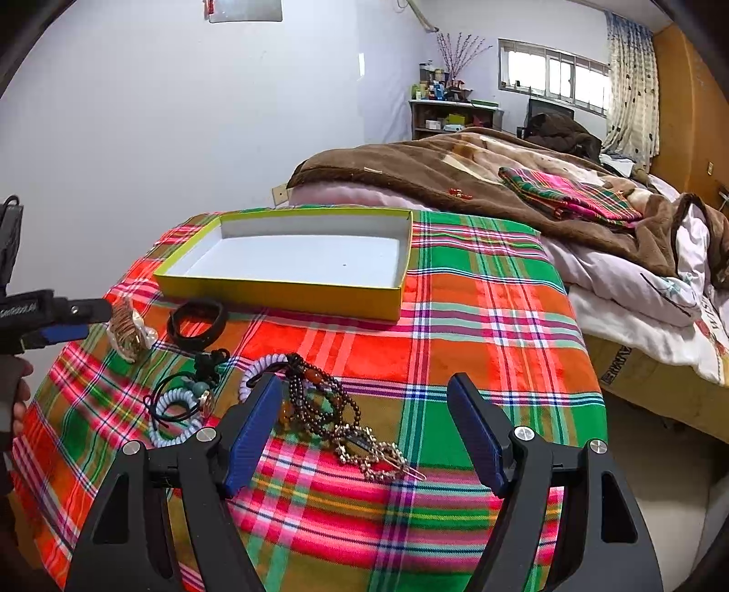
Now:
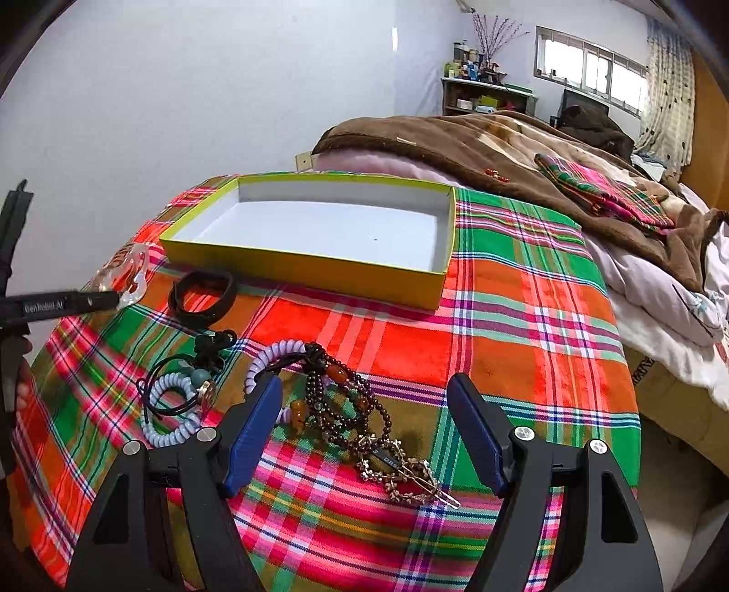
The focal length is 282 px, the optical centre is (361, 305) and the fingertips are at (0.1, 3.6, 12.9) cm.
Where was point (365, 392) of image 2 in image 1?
[338, 391]
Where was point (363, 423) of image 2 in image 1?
[338, 416]
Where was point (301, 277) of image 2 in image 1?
[281, 301]
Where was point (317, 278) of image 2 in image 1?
[294, 301]
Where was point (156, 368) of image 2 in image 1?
[160, 385]
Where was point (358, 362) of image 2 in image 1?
[332, 368]
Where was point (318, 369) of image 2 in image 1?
[298, 373]
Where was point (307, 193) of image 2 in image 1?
[283, 227]
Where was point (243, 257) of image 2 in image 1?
[230, 288]
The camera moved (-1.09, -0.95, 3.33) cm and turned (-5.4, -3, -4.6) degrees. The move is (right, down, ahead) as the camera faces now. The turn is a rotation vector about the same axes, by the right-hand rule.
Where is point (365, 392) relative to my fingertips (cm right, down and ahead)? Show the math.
Match in image 1: (338, 391)
Lens distortion: small
Corrected for the turn = (338, 391) rotated by (5.4, 3, 4.6) degrees = (348, 361)
Shift in y = 361 - 392 = -31 px
Pixels from centre = 361 - 305 = 56 px
Depth = (focal length * move down - pixels from centre * move ahead) / shift = (282 * (-0.95) - 56 * 3.33) / (-31) = (-267.9 - 186.48) / (-31) = -454.38 / (-31) = 14.7 cm
Right of the camera = (x - centre x) * depth / focal length = (365 - 361) * 14.7 / 282 = 0.2 cm
Down from the camera = (y - centre y) * depth / focal length = (392 - 305) * 14.7 / 282 = 4.5 cm
From the fingertips = (right, down, depth) - fingertips = (0.2, 4.5, 14.7) - (0.1, 3.6, 12.9) = (0.1, 0.9, 1.8) cm
Between the fingers? maybe
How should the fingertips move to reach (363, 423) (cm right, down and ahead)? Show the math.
Match in image 1: (338, 416)
Lens distortion: small
Corrected for the turn = (338, 416) rotated by (5.4, 3, 4.6) degrees = (346, 384)
Shift in y = 384 - 423 = -39 px
Pixels from centre = 384 - 305 = 79 px
Depth = (focal length * move down - pixels from centre * move ahead) / shift = (282 * (-0.95) - 79 * 3.33) / (-39) = (-267.9 - 263.07) / (-39) = -530.97 / (-39) = 13.6 cm
Right of the camera: about 0.1 cm
Down from the camera: about 6.1 cm
From the fingertips = (right, down, depth) - fingertips = (0.1, 6.1, 13.6) - (0.1, 3.6, 12.9) = (0.0, 2.5, 0.7) cm
Between the fingers? no
